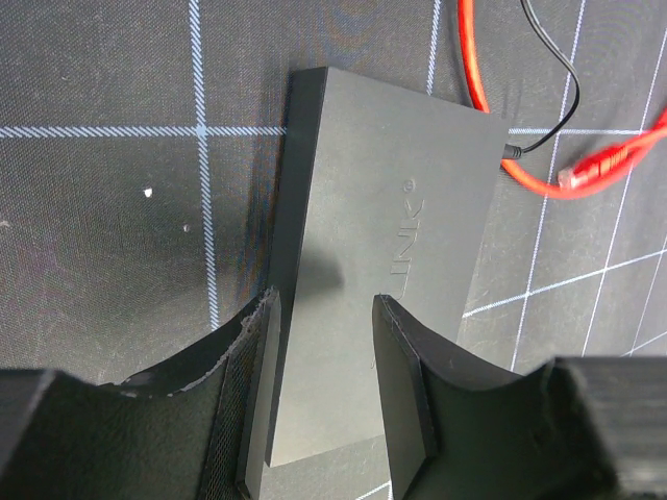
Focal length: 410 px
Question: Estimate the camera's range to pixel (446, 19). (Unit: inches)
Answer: Somewhere near 7.1 in.

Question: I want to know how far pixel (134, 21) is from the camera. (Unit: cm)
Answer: Estimated at 12.2 cm.

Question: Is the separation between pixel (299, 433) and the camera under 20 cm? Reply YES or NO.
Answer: YES

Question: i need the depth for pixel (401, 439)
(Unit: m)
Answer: The depth is 0.094 m.

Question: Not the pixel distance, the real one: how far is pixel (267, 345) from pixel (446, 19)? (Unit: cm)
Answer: I get 16.0 cm.

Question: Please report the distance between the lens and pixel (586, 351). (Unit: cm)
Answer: About 36.0 cm from the camera.

